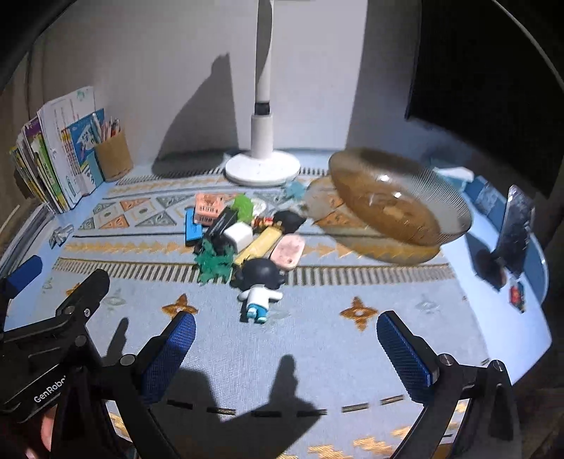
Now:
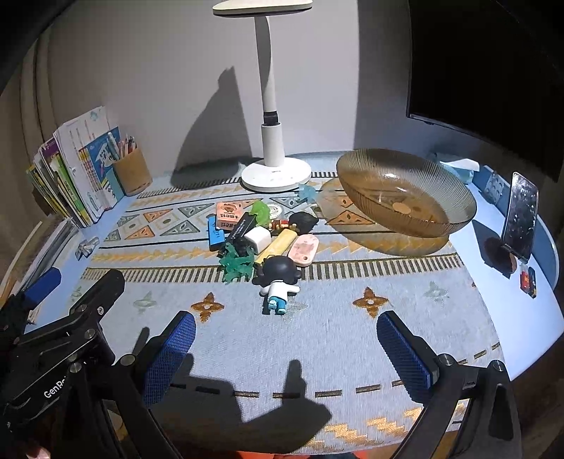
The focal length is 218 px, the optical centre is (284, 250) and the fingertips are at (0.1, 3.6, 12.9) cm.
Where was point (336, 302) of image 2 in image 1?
[322, 311]
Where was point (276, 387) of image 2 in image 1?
[255, 404]
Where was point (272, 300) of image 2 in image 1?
[252, 308]
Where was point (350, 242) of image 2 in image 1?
[339, 245]
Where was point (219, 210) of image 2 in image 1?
[198, 203]
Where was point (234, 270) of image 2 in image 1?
[210, 271]
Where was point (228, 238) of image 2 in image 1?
[206, 234]
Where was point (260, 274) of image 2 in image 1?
[239, 277]
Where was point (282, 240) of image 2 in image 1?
[265, 239]
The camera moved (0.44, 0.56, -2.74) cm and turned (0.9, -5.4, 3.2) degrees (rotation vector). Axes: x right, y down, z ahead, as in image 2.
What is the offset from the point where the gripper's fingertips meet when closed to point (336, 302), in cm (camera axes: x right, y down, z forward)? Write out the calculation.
In image 1: (322, 311)
Lens distortion: small
Without the rotation = (322, 311) rotated by (-0.9, 5.4, -3.2) degrees = (347, 313)
Shift in x = 347 - 336 = 11 px
Pixels from centre = 347 - 284 = 63 px
Depth = (focal length * move right - pixels from centre * move ahead) / shift = (218 * 0.44 - 63 * (-2.74)) / 11 = (95.92 - (-172.62)) / 11 = 268.54 / 11 = 24.4 cm
Right of the camera ~ 6.2 cm
Down from the camera ~ 6.1 cm
Offset = (right, down, depth) - fingertips = (6.2, 6.1, 24.4) - (0.1, 3.6, 12.9) = (6.1, 2.5, 11.5) cm
Is that point where the fingertips would close? no
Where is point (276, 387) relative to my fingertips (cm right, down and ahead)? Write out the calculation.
In image 1: (255, 404)
Lens distortion: too large to triangulate
Estimated depth ~ 18.1 cm
Right of the camera ~ -0.7 cm
Down from the camera ~ 13.3 cm
Offset = (right, down, depth) - fingertips = (-0.7, 13.3, 18.1) - (0.1, 3.6, 12.9) = (-0.8, 9.7, 5.2) cm
Is that point where the fingertips would close? no
